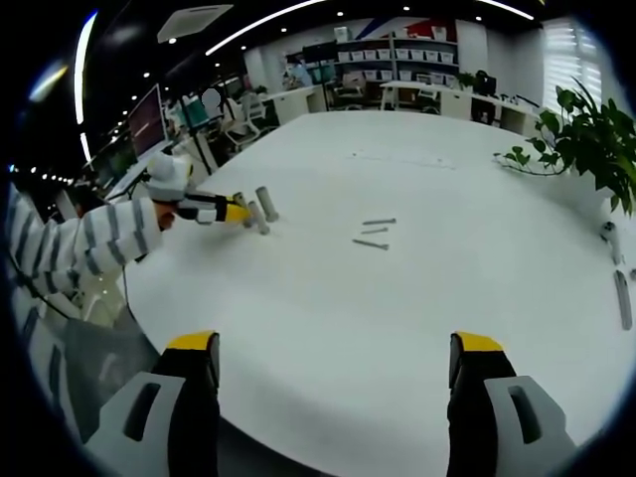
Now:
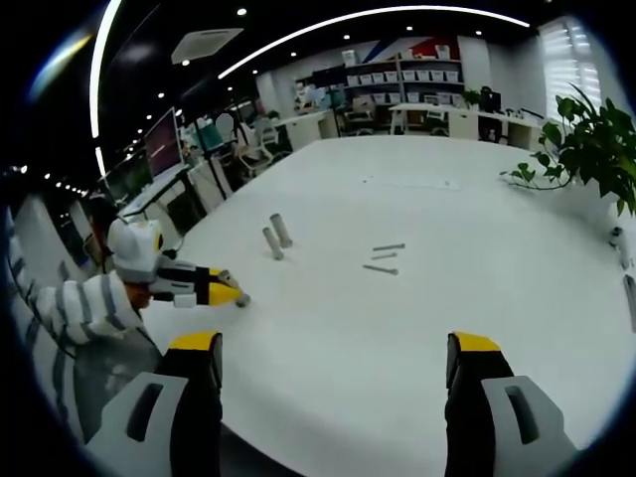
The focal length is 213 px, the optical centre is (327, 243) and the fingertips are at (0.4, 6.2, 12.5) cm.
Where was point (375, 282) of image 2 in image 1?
[364, 257]
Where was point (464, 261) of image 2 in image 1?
[456, 240]
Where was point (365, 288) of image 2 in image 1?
[353, 264]
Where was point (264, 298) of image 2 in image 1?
[249, 270]
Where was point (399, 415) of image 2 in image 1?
[393, 401]
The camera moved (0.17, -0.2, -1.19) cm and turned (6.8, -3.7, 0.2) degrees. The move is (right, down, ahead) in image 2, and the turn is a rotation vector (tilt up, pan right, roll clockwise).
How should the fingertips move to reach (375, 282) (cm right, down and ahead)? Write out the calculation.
Same point in image 1: (364, 257)
Lens distortion: small
Without the rotation = (364, 257) rotated by (-6.8, 3.7, -0.2) degrees = (379, 283)
Disparity in x = 379 - 375 = 4 px, too small to triangulate
Depth by eye ≈ 28.7 cm
Right of the camera ≈ 6.7 cm
Down from the camera ≈ 5.4 cm
From the fingertips = (right, down, depth) - fingertips = (6.7, 5.4, 28.7) - (0.4, 6.2, 12.5) = (6.3, -0.8, 16.2) cm
Would closing now pinch that exact spot? no
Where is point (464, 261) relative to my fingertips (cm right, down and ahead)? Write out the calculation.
Same point in image 1: (456, 240)
Lens distortion: too large to triangulate
Depth by eye ≈ 27.3 cm
Right of the camera ≈ 20.7 cm
Down from the camera ≈ 2.7 cm
From the fingertips = (right, down, depth) - fingertips = (20.7, 2.7, 27.3) - (0.4, 6.2, 12.5) = (20.3, -3.5, 14.8) cm
Would closing now pinch that exact spot? no
